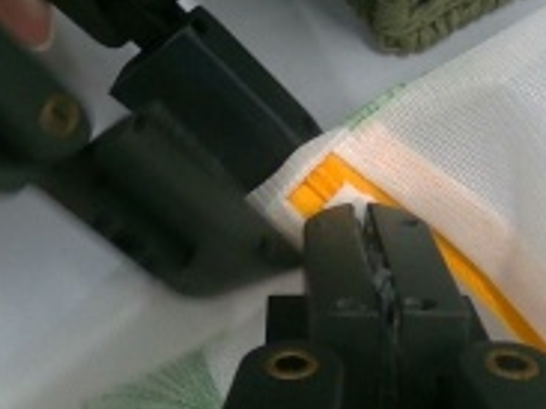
**Estimate the true distance between point [413, 52] and point [487, 102]. Use inches.**
~2.2 inches

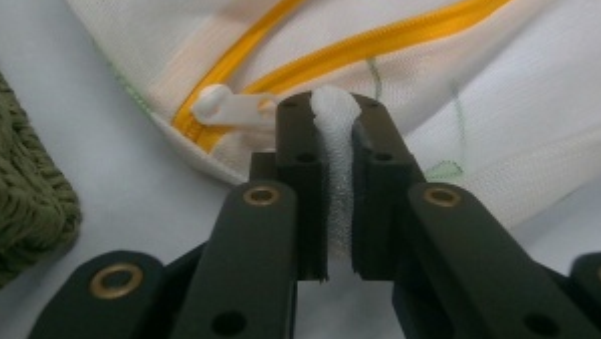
**Estimate the true distance between point [330, 121] and point [585, 233]. Use inches.**
~2.8 inches

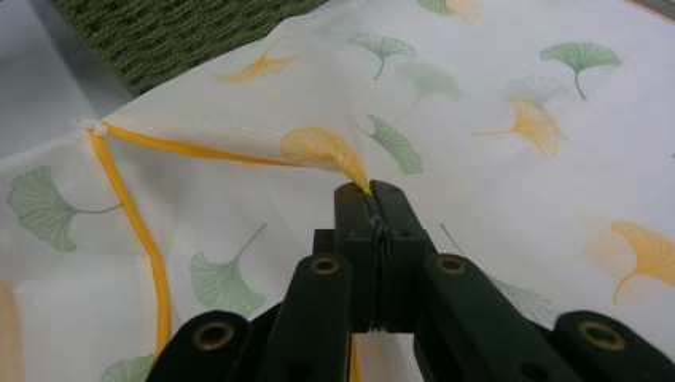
**Estimate the true distance between point [362, 105] and point [529, 61]. Use inches.**
~5.6 inches

